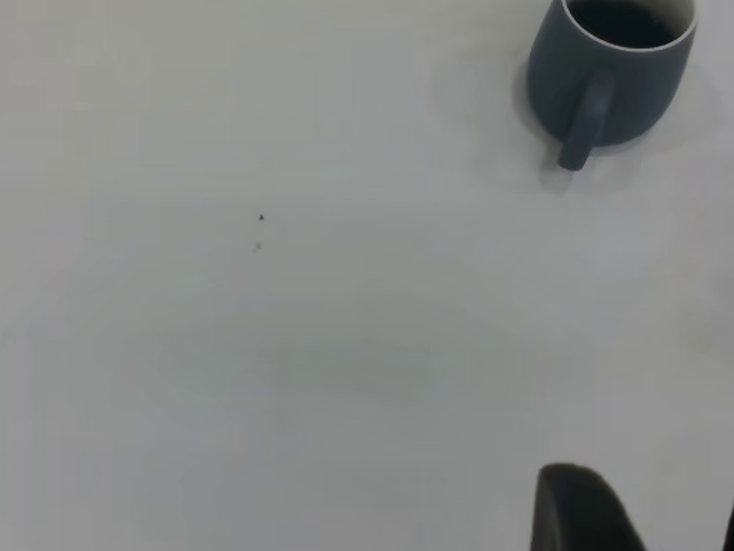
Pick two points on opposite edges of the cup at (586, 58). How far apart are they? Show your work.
True span ≈ 9.0 cm
Endpoints: (536, 38), (674, 93)
Span in the image = sqrt((674 - 536)^2 + (93 - 38)^2) = 149 px
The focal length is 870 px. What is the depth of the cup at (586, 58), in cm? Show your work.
Depth = focal length * true span / span in the image = 870 * 9.0 / 149 = 52.6 cm
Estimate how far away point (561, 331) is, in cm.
51.1
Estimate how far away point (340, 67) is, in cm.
60.1
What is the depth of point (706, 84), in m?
0.584
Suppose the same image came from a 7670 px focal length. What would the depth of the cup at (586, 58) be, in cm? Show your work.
Depth = focal length * true span / span in the image = 7670 * 9.0 / 149 = 463.3 cm
